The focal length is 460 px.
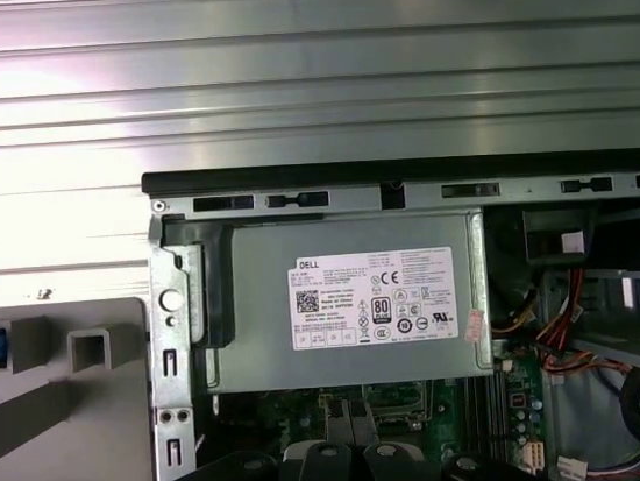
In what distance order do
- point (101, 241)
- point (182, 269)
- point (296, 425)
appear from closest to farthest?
1. point (182, 269)
2. point (296, 425)
3. point (101, 241)

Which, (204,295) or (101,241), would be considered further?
(101,241)

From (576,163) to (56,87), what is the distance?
15.17 inches

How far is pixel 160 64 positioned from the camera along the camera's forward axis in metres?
0.38

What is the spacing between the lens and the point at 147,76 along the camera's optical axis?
379 mm

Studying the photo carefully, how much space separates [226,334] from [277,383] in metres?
0.03

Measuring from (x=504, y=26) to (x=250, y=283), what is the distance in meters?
0.33

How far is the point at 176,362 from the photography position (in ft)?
0.65

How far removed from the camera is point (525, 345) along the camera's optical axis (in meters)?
0.35

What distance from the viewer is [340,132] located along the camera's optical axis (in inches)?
14.98

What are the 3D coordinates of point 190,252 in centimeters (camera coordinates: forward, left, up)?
(20.1, 5.7, -0.5)

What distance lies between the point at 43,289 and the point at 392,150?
12.02 inches

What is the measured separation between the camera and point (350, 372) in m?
0.21

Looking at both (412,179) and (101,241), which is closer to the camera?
(412,179)

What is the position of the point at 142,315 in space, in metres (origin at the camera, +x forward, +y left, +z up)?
(0.364, 0.141, -0.059)

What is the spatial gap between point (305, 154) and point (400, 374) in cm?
21.8

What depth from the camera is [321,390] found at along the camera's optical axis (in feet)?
1.13

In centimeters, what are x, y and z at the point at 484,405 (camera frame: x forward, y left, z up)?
(34.8, -12.6, -12.6)

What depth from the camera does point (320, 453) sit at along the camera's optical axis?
113 mm

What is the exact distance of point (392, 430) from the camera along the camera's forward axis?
1.142 feet

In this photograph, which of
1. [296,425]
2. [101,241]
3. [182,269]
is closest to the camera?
[182,269]

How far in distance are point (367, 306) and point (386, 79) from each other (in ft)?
0.78

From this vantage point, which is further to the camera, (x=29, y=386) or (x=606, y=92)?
(x=606, y=92)
